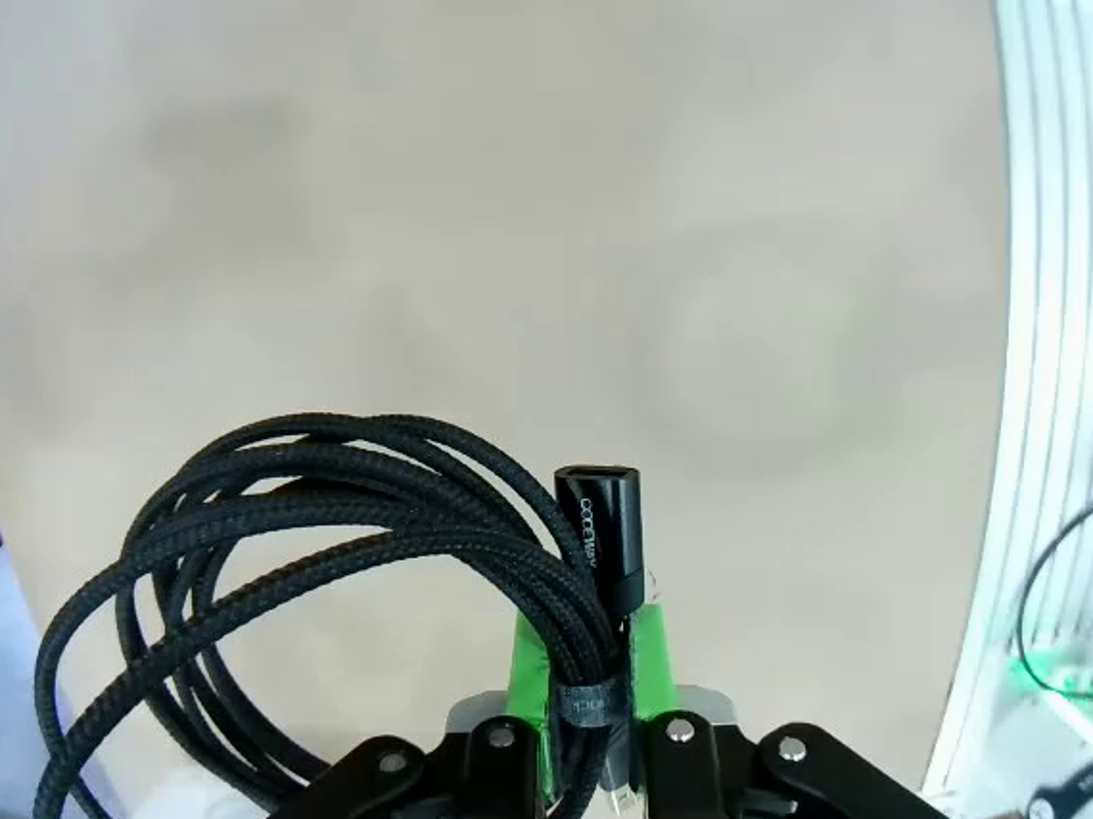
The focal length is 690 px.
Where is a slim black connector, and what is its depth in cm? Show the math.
Location: (610, 532)
Edges: (596, 467), (603, 605)
Span in pixels = sqrt((603 - 596)**2 + (605 - 467)**2) = 138 px
Actual span ~ 2.8 cm
Distance = focal length * actual span / span in pixels = 690 * 2.8 / 138 = 14.0 cm
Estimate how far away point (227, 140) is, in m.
0.266
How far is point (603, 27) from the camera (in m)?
0.259
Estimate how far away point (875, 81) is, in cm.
26.9
